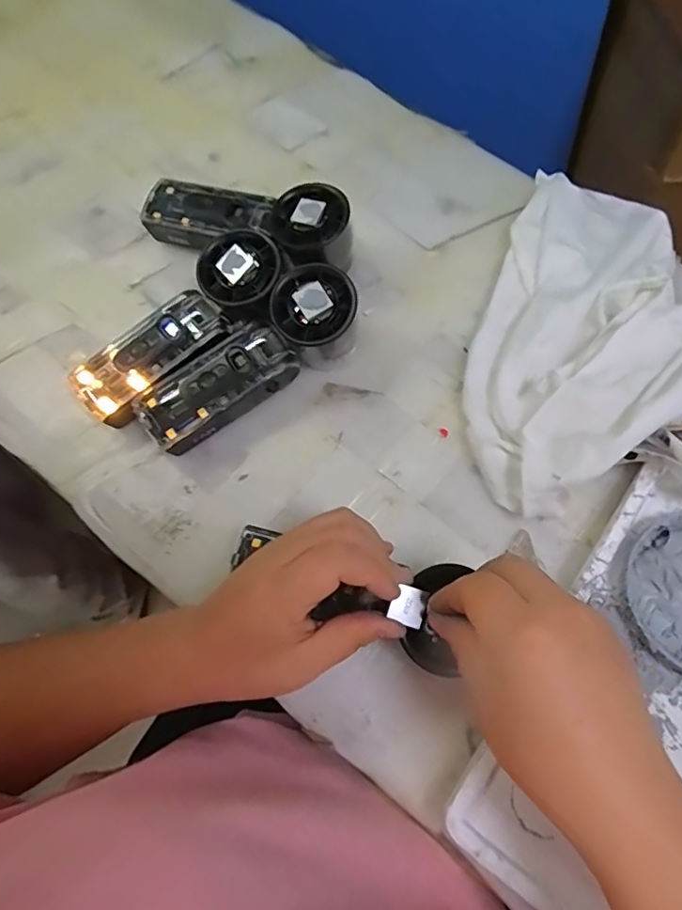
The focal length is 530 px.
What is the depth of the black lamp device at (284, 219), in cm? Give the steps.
Endpoints: (141, 207), (351, 233)
Actual span ≈ 16.4 cm
Span in the image = √((351 − 141)² + (233 − 207)²) = 212 px
Depth = focal length × actual span ÷ span in the image = 530 × 16.4 ÷ 212 = 41.0 cm
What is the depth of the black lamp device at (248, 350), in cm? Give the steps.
Endpoints: (158, 444), (352, 282)
Actual span ≈ 17.5 cm
Span in the image = √((352 − 158)² + (444 − 282)²) = 253 px
Depth = focal length × actual span ÷ span in the image = 530 × 17.5 ÷ 253 = 36.7 cm
